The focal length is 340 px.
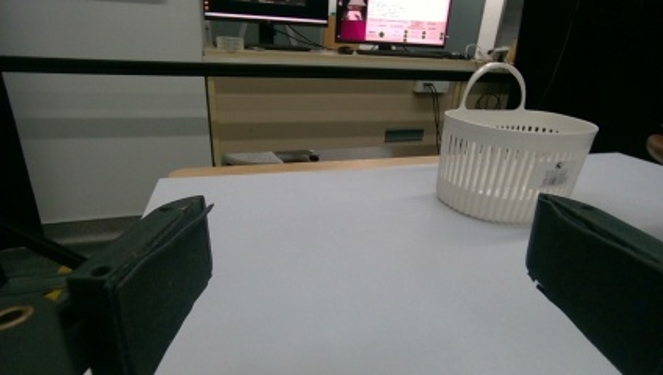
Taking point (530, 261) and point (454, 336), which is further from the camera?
point (454, 336)

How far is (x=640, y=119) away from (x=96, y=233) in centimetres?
220.9

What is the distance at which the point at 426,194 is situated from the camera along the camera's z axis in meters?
0.419

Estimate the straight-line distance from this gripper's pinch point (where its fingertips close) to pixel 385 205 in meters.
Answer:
0.277

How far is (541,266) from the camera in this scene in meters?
0.088

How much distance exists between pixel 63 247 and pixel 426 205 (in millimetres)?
1150

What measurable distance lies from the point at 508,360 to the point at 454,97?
5.320ft

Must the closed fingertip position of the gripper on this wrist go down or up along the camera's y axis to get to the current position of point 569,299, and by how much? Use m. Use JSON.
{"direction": "down", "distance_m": 0.020}

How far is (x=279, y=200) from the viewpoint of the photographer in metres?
0.381

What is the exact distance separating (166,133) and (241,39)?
0.470 meters

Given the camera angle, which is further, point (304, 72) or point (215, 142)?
point (215, 142)

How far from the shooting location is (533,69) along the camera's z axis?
138.8cm

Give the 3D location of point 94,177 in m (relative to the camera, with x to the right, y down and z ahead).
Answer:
(-0.923, -0.038, 1.313)

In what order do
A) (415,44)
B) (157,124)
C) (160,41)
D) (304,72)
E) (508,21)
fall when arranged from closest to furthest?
1. (304,72)
2. (160,41)
3. (157,124)
4. (415,44)
5. (508,21)

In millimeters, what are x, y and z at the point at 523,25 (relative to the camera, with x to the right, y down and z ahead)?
(780, -655, 1361)

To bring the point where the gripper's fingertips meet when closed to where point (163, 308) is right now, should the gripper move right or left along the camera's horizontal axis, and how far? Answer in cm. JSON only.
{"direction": "left", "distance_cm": 4.4}

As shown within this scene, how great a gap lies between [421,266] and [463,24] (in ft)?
17.959

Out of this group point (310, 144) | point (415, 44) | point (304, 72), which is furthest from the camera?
point (415, 44)

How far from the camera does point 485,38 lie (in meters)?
4.846

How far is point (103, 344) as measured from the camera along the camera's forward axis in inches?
2.21

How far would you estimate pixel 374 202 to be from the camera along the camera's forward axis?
392 millimetres

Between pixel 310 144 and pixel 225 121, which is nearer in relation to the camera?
pixel 225 121

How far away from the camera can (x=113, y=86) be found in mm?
1217

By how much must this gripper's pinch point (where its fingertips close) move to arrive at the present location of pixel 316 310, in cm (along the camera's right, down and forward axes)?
(-2.0, 7.6, 11.4)

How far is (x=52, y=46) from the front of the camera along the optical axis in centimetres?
111.8

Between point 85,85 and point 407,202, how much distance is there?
1.301 m

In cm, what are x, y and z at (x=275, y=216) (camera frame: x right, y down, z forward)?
(-5.6, 3.0, 34.6)
